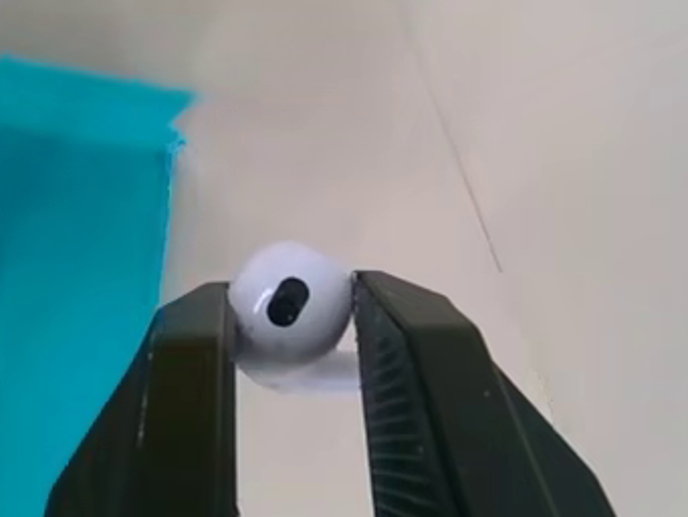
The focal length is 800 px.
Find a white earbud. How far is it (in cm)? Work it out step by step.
Pixel: (291, 295)
Opposite edges: (287, 242), (297, 388)
Size in pixels = sqrt((297 - 287)^2 + (388 - 242)^2) = 146 px
Actual size ≈ 1.9 cm
Depth = focal length * actual size / size in pixels = 800 * 1.9 / 146 = 10.4 cm
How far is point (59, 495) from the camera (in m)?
0.067
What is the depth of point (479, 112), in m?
0.269
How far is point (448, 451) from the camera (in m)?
0.065
